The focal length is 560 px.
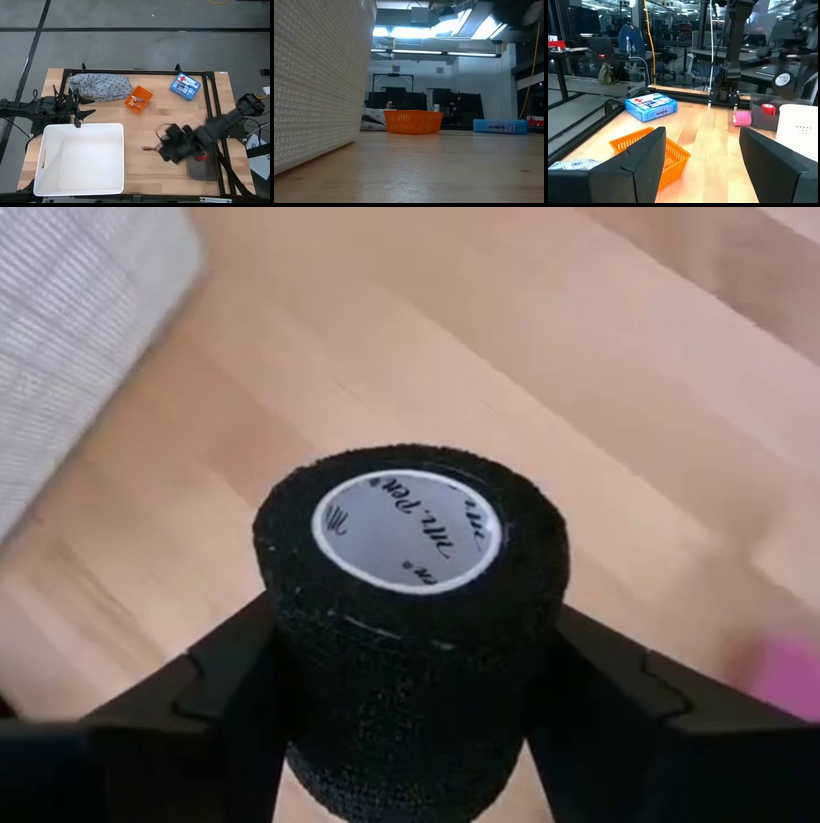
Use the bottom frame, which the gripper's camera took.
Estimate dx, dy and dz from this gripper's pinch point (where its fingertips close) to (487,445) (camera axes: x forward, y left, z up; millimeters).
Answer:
(179, -40, 53)

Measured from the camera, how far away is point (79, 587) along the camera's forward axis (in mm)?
301

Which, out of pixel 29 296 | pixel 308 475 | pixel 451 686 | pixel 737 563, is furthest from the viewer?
pixel 737 563

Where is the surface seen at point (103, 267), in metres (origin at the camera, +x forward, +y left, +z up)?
(0.232, 0.137, 0.111)

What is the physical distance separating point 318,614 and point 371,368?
0.792 feet

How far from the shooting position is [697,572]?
0.281 metres

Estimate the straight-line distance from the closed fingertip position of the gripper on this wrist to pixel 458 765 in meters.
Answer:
0.033

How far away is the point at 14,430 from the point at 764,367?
1.208ft

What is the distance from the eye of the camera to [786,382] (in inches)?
11.23

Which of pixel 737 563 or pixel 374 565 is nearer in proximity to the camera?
pixel 374 565

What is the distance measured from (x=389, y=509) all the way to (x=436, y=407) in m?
0.200

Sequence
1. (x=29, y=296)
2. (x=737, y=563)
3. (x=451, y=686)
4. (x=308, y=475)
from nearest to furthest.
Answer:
(x=451, y=686)
(x=308, y=475)
(x=29, y=296)
(x=737, y=563)

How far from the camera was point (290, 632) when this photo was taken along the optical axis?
0.249ft

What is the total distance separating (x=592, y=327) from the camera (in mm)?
289

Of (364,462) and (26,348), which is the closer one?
(364,462)

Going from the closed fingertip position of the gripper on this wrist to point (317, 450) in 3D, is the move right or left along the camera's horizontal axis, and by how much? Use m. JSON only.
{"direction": "left", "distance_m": 0.050}

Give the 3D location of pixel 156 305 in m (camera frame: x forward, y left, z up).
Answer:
(0.279, 0.134, 0.111)

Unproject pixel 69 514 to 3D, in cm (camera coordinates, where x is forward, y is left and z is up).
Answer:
(30.4, 19.9, 0.1)

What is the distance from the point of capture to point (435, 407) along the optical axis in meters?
0.292

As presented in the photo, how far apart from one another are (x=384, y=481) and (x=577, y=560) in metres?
0.208

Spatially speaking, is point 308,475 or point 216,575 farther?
point 216,575

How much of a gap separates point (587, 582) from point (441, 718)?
0.730 feet

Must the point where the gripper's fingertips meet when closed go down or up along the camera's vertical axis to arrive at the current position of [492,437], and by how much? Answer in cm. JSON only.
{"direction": "up", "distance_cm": 5.8}

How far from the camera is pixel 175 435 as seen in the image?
0.303 meters

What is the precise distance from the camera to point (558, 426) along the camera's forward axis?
288mm

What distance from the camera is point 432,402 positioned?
29.2 centimetres

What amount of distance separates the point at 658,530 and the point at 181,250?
0.276 metres
